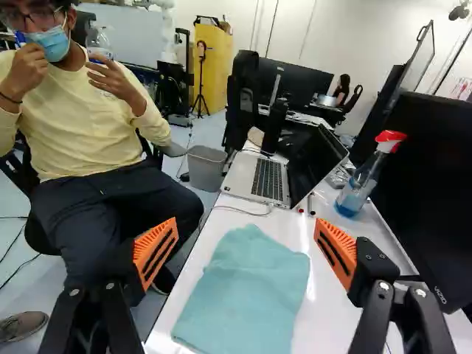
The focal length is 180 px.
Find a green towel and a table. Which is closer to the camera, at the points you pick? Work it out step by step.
Green towel: pixel (243, 294), depth ≈ 28.5 cm
Table: pixel (329, 310), depth ≈ 31.6 cm
Depths: 28.5 < 31.6
Closer to the camera: green towel
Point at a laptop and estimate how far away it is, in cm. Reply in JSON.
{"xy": [267, 179], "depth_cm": 63.8}
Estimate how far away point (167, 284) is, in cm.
95.2
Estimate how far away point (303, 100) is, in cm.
182.8
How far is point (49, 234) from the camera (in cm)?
53.6
